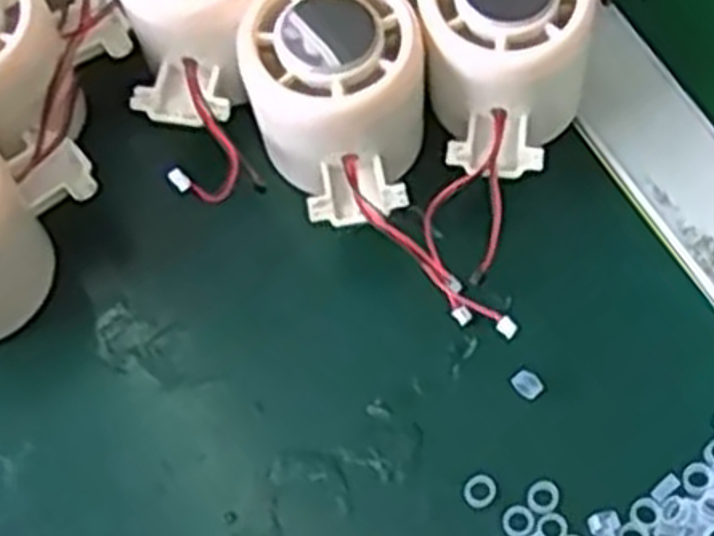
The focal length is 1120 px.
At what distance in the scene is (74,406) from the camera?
36.2cm

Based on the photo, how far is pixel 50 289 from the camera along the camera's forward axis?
0.375m

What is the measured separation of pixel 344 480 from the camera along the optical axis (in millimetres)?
341

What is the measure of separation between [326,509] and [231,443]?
3.6 cm

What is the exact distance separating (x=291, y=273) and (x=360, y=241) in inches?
1.00

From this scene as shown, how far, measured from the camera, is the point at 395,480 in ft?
1.117

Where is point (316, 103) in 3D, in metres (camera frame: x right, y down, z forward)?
(-0.011, -0.049, 0.344)

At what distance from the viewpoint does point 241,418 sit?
0.354m

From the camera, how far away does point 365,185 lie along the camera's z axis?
0.359 m

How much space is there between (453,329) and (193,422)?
86 mm

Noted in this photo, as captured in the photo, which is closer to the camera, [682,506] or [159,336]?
[682,506]

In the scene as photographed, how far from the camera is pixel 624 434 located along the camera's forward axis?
1.112ft

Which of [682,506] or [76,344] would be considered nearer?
[682,506]

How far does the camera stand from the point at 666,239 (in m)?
0.371

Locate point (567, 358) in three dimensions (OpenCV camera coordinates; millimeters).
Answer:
(67, 29, 353)

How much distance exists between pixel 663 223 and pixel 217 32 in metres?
0.157

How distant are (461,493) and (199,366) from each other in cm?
9.3

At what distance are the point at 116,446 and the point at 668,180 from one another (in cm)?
20.1

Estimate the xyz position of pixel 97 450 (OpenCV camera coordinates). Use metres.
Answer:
(-0.079, 0.056, 0.354)

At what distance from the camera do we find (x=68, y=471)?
0.352m
